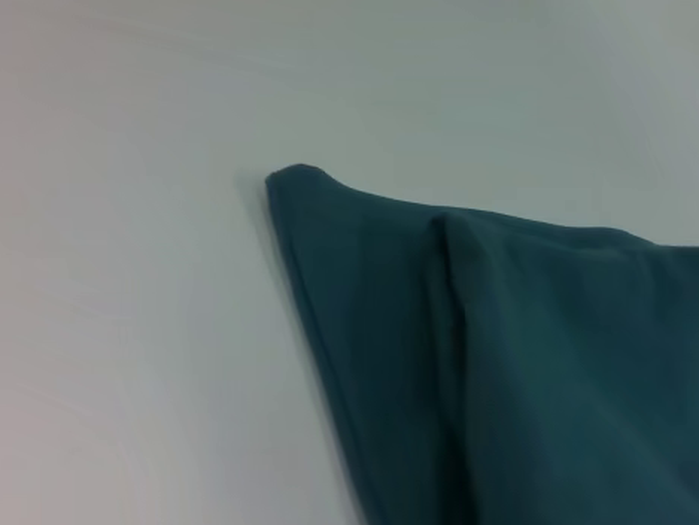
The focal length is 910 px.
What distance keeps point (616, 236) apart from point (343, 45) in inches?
6.54

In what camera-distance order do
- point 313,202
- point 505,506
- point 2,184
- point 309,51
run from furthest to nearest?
point 309,51 > point 313,202 > point 2,184 > point 505,506

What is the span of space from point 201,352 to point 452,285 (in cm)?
9.4

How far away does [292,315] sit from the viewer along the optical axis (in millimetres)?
300

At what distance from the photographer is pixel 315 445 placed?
26.4 cm

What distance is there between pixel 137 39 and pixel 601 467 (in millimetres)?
252

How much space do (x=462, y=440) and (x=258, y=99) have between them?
185 mm

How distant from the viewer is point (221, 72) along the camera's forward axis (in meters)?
0.391

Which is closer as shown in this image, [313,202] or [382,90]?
[313,202]

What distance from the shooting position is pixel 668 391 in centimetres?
32.1

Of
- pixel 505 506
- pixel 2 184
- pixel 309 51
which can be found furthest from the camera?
pixel 309 51

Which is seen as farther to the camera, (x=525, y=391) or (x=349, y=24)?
(x=349, y=24)

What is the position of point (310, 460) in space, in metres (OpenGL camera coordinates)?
(-0.011, -0.056, -0.259)

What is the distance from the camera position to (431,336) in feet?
1.015

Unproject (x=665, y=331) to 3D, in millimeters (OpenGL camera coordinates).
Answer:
(119, -26, -340)

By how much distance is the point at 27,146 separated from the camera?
304mm

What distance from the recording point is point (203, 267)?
0.298 metres

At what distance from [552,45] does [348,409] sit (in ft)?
1.290

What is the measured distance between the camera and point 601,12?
0.691 m

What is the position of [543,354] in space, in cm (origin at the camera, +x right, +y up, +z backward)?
(6.3, -3.0, -29.3)

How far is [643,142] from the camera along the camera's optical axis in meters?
0.540

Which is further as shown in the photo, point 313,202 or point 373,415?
point 313,202

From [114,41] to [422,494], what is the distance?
0.737 feet
